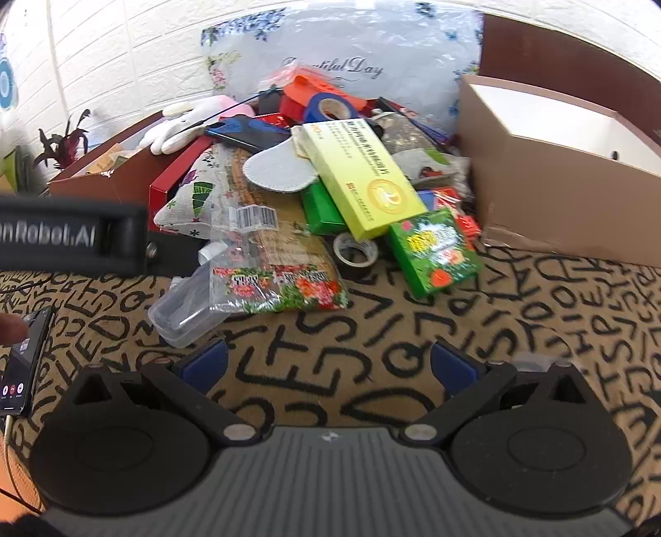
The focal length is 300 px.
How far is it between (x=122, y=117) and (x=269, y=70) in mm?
427

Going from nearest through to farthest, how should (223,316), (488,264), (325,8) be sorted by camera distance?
1. (223,316)
2. (488,264)
3. (325,8)

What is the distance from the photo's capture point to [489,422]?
2.15 inches

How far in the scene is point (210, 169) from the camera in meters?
0.266

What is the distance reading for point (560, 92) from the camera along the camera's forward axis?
34.4cm

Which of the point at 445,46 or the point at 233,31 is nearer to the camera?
the point at 445,46

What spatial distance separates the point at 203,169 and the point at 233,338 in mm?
160

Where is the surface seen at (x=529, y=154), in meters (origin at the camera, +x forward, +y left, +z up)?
(0.195, -0.157, 0.090)

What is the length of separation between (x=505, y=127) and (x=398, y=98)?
293mm

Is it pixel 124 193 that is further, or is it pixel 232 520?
pixel 124 193

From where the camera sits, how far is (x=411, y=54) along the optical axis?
388 mm

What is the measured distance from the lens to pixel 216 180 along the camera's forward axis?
0.257 m

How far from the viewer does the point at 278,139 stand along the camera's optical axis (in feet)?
0.986

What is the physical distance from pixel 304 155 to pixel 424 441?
26.5 cm

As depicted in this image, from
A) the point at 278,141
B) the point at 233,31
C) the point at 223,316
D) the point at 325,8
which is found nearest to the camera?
the point at 223,316

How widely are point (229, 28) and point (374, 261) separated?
0.491 metres

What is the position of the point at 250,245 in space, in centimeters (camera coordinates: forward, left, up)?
(22.3, 6.0, 1.8)

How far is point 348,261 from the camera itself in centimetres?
25.8

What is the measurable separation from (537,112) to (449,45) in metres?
0.177

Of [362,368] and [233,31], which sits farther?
[233,31]

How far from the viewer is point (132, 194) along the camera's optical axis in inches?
11.05

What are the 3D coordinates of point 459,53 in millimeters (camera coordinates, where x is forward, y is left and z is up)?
(364, -200, 337)

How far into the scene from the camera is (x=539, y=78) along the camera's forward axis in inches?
13.59
